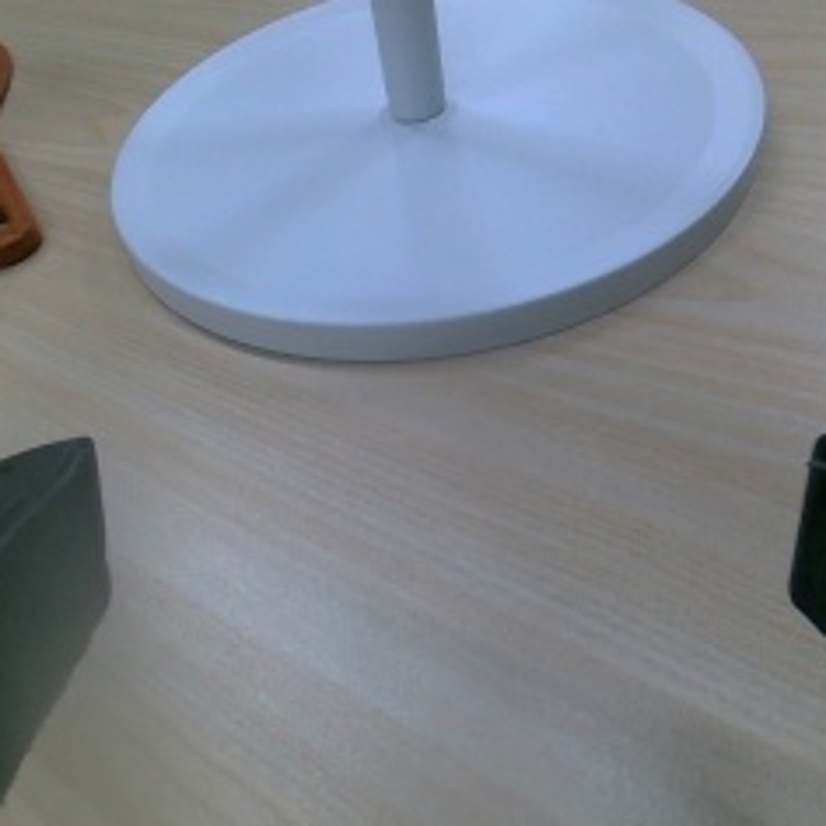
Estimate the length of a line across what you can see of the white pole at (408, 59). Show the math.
Physical span ≈ 1.7 cm
Edges: (382, 63), (437, 56)
Apparent span = √((437 - 382)² + (63 - 56)²) = 55 px
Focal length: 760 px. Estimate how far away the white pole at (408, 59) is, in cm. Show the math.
Distance from the camera = focal length × physical span / apparent span = 760 × 1.7 / 55 = 23.5 cm
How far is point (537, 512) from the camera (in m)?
0.157
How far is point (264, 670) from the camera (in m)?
0.145
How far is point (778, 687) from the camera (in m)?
0.127
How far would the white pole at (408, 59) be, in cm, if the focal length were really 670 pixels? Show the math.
Distance from the camera = focal length × physical span / apparent span = 670 × 1.7 / 55 = 20.7 cm
